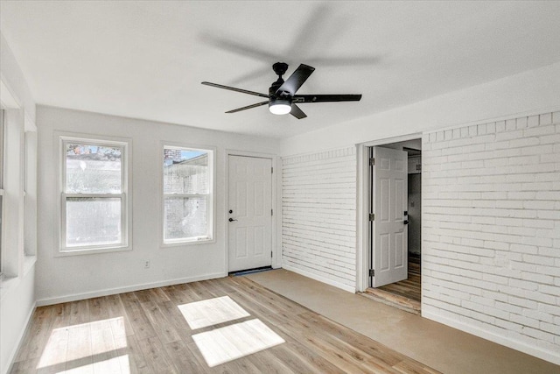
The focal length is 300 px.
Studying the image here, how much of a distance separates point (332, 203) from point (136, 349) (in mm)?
3070

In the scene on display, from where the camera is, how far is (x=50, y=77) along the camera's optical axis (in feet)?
9.20

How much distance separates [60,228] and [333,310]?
3531mm

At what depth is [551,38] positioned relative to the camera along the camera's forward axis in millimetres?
2062

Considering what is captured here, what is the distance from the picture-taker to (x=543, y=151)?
2.54m

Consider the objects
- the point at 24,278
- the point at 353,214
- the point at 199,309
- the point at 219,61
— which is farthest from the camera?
the point at 353,214

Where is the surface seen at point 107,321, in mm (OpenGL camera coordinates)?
(-1870, -1449, -3252)

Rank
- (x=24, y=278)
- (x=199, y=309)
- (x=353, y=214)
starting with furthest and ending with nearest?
(x=353, y=214) > (x=199, y=309) > (x=24, y=278)

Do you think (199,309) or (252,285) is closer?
(199,309)

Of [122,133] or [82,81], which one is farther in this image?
[122,133]

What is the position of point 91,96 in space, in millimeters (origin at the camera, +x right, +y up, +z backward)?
(-2088, 998, -3328)

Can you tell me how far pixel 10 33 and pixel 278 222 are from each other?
173 inches

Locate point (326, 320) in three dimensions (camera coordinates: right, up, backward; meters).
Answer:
(0.52, -1.46, -3.31)

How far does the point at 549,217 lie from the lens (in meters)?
2.50

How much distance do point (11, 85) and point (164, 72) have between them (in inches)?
44.1

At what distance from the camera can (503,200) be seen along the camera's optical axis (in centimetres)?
277

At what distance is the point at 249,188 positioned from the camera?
17.6 feet

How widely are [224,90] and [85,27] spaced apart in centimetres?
133

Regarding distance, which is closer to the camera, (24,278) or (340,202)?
(24,278)

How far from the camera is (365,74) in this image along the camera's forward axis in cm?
269

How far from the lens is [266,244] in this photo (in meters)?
5.53

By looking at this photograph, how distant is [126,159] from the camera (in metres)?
4.21

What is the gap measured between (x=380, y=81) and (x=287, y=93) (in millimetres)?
1073
